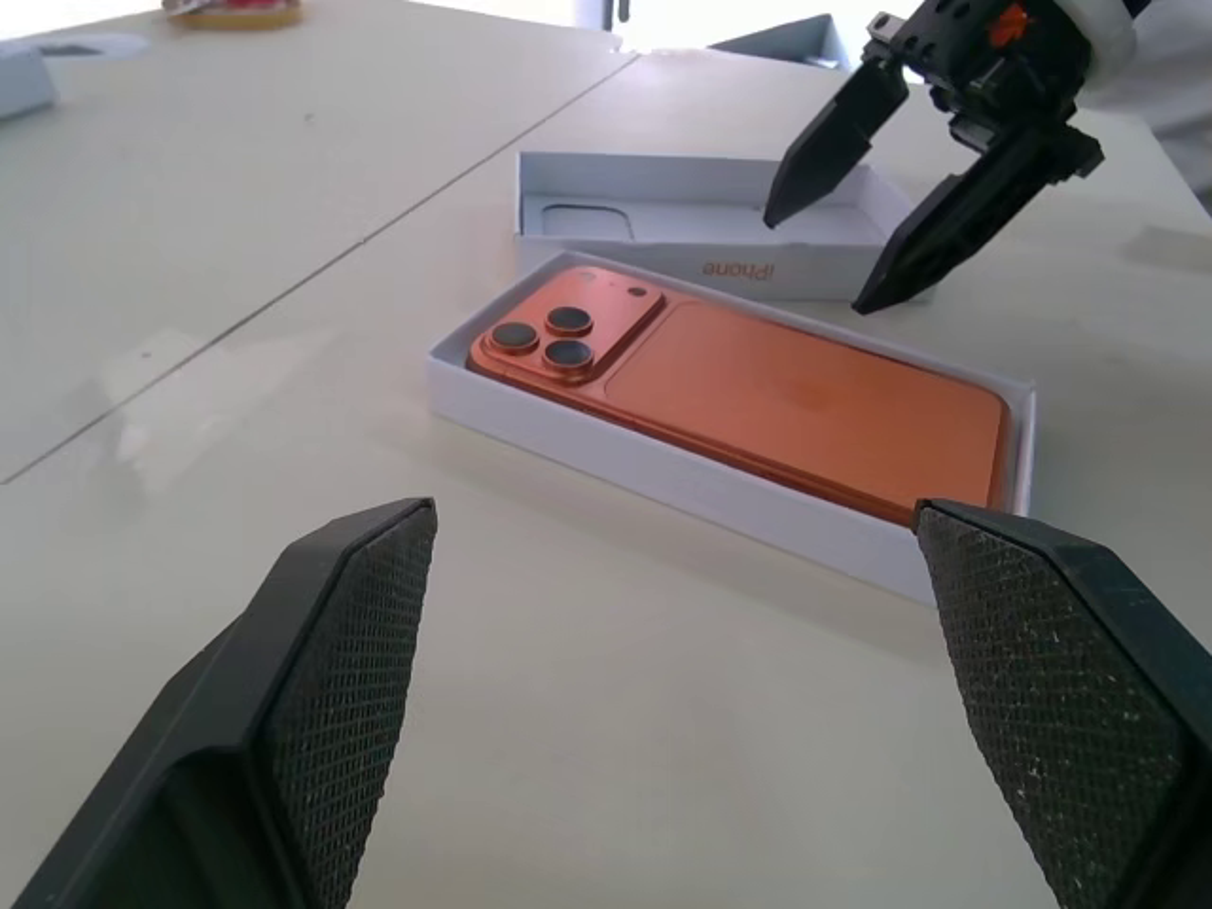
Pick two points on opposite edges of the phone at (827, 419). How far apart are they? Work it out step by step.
Physical span ≈ 15.4 cm
Endpoints: (504, 318), (1003, 475)
Span in the image = sqrt((1003 - 504)^2 + (475 - 318)^2) = 523 px
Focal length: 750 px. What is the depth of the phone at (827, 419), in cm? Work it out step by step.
Distance from the camera = focal length * physical span / span in the image = 750 * 15.4 / 523 = 22.1 cm
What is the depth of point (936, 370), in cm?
23.7
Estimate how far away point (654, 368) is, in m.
0.227
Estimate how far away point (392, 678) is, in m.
0.085
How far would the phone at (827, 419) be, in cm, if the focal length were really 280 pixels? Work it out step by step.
Distance from the camera = focal length * physical span / span in the image = 280 * 15.4 / 523 = 8.2 cm
